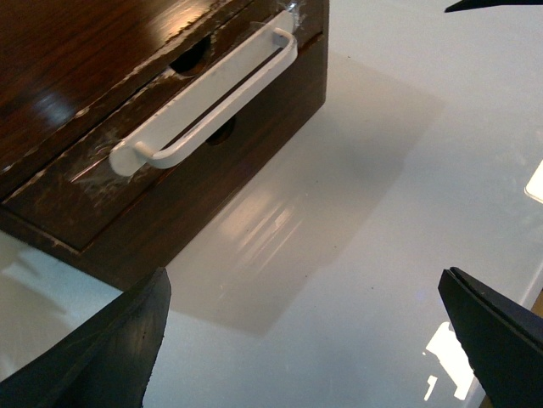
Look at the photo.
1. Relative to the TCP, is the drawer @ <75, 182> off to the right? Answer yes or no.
no
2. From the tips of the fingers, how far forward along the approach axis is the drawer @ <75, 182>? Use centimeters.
approx. 13.0 centimeters
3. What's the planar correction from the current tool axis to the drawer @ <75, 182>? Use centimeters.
left 14.1 centimeters, down 2.9 centimeters
